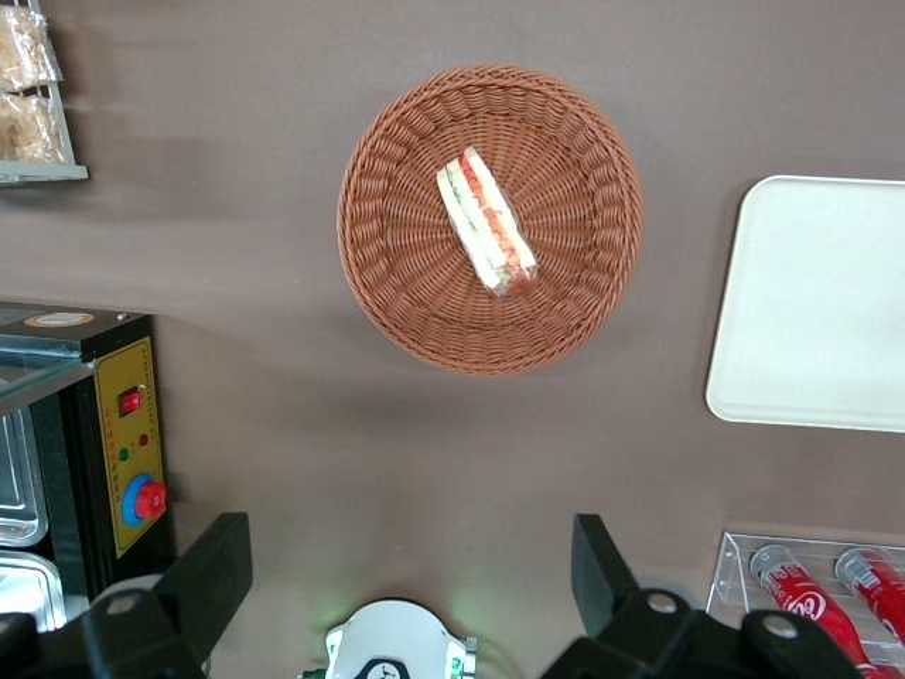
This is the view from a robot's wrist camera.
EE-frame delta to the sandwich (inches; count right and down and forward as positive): [1.6, -4.2, 13.6]
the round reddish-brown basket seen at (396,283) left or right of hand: left
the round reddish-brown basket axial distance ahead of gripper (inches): 17.2
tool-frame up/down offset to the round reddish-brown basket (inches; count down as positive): -1.9
